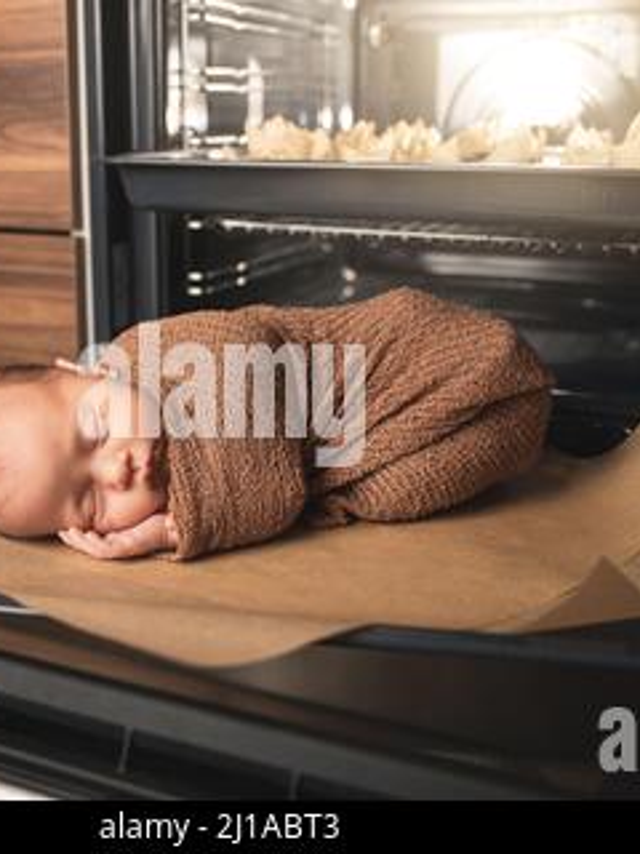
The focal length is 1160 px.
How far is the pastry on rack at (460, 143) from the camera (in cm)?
95.8
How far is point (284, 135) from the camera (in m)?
0.96
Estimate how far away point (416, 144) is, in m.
0.96
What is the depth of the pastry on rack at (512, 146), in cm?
90.7
